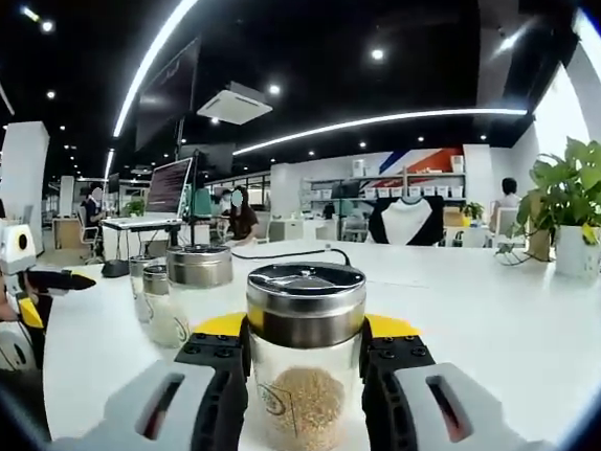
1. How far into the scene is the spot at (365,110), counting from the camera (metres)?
About 3.69 m.
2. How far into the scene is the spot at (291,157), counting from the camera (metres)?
About 5.73 m.
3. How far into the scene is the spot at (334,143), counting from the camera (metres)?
About 5.40 m.
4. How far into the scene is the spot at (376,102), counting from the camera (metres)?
About 3.34 m.
